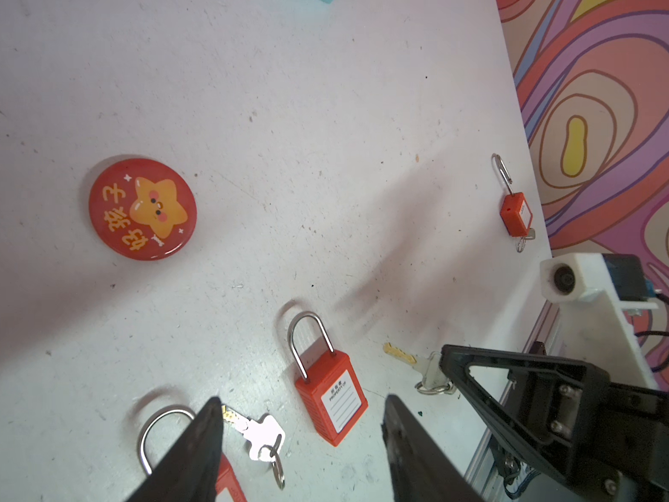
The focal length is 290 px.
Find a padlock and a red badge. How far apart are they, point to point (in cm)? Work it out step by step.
Padlock: at (330, 391), depth ≈ 19.4 cm
Red badge: at (140, 203), depth ≈ 14.5 cm
Offset in the image plane ≈ 15.1 cm
Depth offset = 19.4 - 14.5 = 4.9 cm
Straight-line distance = sqrt(offset in the image plane^2 + depth offset^2) = sqrt(15.1^2 + 4.9^2) = 15.9 cm
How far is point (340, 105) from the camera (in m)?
0.24
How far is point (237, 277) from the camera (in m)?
0.18
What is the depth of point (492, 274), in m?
0.38
